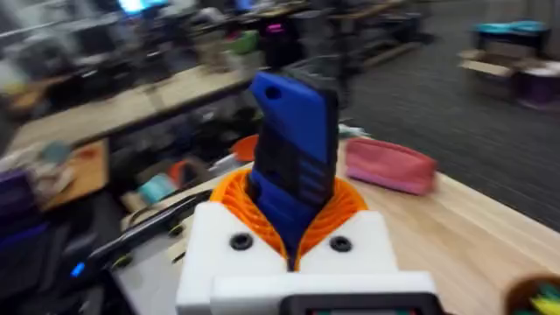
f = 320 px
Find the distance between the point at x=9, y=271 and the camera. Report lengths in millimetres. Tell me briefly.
The camera sees the point at x=9, y=271 at a depth of 740mm.
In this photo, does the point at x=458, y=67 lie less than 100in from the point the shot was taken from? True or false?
false
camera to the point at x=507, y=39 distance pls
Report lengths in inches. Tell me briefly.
Measured from the camera, the point at x=507, y=39 is 118in away.
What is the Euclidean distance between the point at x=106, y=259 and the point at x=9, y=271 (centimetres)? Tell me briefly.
The vector from the point at x=106, y=259 to the point at x=9, y=271 has a length of 23cm.
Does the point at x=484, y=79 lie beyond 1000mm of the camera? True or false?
true
